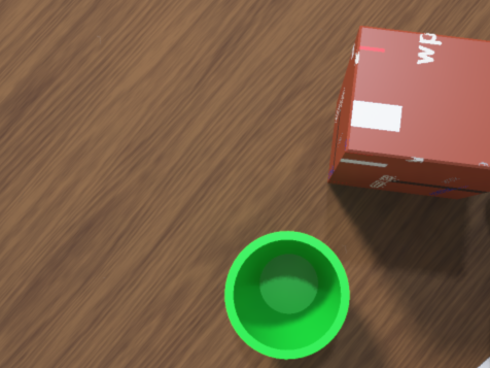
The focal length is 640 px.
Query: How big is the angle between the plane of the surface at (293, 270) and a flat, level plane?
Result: Approx. 0°.
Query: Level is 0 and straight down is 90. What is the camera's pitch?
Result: Approx. 84°.
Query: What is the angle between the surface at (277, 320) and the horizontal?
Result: Approx. 79°.
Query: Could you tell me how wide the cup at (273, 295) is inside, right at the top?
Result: Approx. 4.3 centimetres.
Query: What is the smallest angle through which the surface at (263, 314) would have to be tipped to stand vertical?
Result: Approx. 10°.
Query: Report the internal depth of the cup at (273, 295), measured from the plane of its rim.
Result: Approx. 5.7 centimetres.
